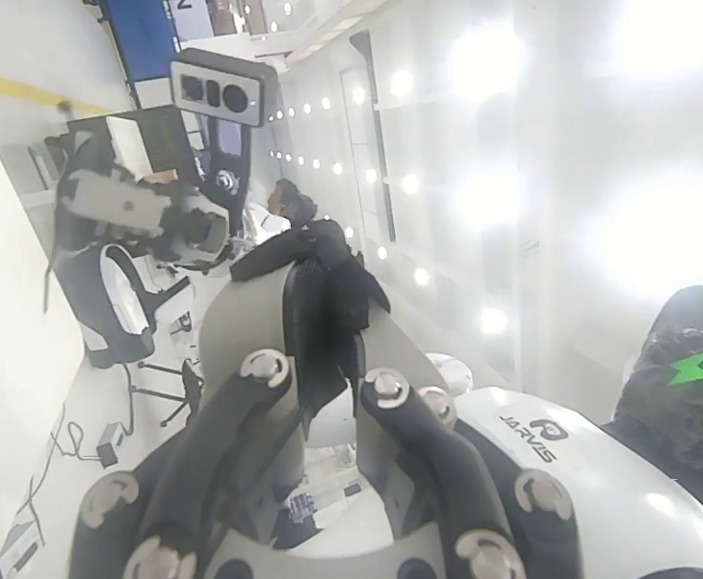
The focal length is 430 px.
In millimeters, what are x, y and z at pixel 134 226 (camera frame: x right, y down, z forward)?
(-111, -33, 213)

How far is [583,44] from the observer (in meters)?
4.15

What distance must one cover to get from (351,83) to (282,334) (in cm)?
777.9

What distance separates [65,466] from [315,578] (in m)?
2.44

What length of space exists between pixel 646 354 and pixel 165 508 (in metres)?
0.66

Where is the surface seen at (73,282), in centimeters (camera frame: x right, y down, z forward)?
(-156.6, -4.6, 234.6)

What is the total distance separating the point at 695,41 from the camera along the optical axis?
11.255 ft

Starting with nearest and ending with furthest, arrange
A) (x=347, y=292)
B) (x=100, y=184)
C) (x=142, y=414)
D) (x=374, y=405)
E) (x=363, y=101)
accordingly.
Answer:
(x=374, y=405) < (x=347, y=292) < (x=100, y=184) < (x=142, y=414) < (x=363, y=101)

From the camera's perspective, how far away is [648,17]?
3650 millimetres

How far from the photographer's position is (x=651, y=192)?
3961 mm

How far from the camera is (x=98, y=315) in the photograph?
2350 millimetres

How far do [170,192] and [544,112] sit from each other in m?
5.25

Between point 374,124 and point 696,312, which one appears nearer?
point 696,312

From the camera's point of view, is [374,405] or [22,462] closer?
[374,405]

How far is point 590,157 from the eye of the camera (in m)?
4.33

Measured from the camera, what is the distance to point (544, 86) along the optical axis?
4.57 meters

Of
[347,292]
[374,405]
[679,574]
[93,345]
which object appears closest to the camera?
[374,405]

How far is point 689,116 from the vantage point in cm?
359.2

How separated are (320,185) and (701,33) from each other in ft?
17.61

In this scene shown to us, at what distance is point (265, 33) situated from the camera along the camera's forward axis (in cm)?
653.1

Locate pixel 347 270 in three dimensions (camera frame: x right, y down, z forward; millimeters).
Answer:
(-2, -6, 128)

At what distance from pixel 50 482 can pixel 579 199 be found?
16.023ft

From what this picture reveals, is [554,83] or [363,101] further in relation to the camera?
[363,101]
